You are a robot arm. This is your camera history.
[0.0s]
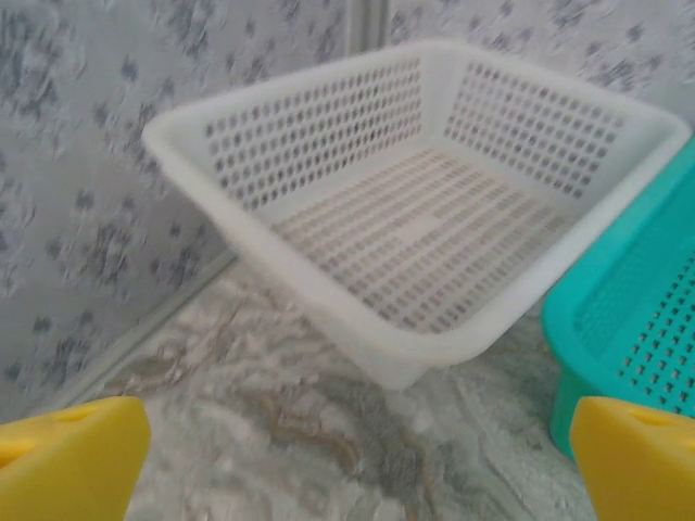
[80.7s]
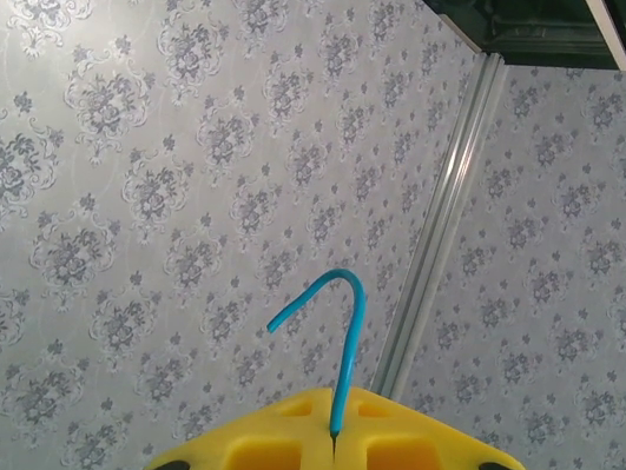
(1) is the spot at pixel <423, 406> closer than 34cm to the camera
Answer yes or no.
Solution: no
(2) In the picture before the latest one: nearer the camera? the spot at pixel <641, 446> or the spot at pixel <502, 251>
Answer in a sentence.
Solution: The spot at pixel <641, 446> is in front.
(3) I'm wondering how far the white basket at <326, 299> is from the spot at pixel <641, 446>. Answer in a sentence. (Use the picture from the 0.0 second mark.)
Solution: I'd say 12.8cm.
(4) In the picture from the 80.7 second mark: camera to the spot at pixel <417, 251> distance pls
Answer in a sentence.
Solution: I'd say 77.3cm.
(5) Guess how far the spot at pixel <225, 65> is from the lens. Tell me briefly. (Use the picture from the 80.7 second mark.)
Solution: About 43.8cm.
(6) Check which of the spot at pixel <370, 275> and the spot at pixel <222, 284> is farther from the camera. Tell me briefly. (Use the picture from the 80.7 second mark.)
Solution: The spot at pixel <370, 275>, by depth.
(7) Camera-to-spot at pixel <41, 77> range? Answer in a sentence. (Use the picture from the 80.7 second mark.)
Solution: I'd estimate 33.9cm.
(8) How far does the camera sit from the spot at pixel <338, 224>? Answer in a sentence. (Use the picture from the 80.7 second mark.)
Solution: I'd say 61.6cm.
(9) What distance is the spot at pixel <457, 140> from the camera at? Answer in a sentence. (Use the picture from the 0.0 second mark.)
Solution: That's 47.5cm.
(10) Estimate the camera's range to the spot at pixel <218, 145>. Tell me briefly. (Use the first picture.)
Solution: Depth: 32.2cm.
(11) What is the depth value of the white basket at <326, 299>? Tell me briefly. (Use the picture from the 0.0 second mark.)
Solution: Depth: 18.4cm.
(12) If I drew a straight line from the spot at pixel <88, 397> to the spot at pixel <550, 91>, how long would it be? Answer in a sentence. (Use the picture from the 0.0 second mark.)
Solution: The distance is about 44.5cm.
